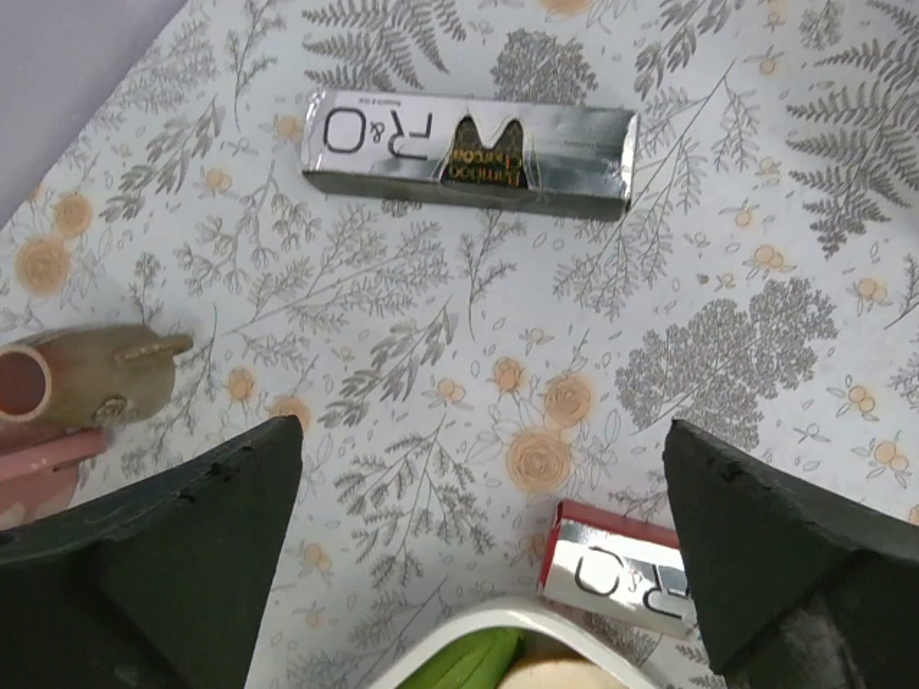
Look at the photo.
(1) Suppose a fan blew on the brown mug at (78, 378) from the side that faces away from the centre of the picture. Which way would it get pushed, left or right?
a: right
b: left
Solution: a
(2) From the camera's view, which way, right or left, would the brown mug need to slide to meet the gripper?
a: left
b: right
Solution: b
